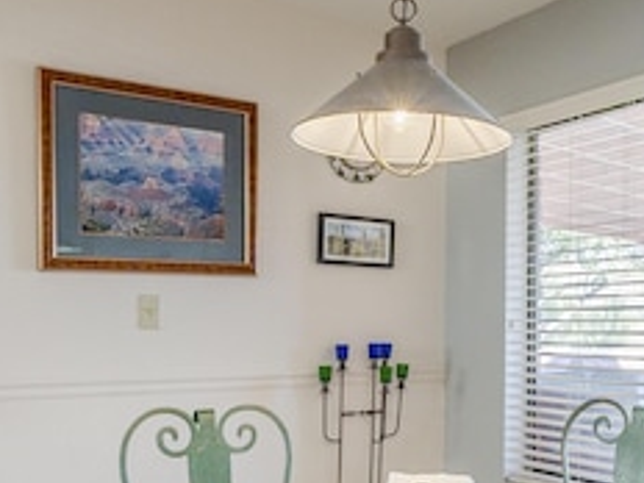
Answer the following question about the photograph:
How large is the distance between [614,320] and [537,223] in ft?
1.91

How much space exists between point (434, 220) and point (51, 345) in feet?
5.45

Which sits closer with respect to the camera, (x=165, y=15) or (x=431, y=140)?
(x=431, y=140)

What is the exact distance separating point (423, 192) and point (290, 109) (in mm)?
699

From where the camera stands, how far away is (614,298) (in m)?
2.97

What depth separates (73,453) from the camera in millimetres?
2863

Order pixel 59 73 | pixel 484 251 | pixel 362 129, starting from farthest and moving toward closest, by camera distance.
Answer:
1. pixel 484 251
2. pixel 59 73
3. pixel 362 129

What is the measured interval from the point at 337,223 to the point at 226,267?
0.52 metres

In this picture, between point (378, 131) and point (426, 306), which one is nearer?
point (378, 131)

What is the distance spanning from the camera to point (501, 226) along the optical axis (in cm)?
343

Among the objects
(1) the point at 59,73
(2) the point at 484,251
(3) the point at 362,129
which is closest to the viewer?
(3) the point at 362,129

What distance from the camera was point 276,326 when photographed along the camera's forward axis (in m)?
3.26

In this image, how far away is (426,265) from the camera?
3663 millimetres

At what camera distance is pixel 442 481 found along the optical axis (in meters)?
1.89

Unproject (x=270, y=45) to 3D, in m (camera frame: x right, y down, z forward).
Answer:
(-0.17, -0.73, 3.35)

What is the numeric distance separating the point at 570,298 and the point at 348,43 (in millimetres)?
1374

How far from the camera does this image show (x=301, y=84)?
3418mm

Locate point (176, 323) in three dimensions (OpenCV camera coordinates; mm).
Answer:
(-501, 300, 3064)

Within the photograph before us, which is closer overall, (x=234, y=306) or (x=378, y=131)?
(x=378, y=131)

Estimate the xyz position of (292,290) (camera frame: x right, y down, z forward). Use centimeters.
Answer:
(-10, 20, 331)

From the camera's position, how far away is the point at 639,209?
2.92m

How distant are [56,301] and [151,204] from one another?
1.48ft

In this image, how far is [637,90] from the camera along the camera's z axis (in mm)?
2883
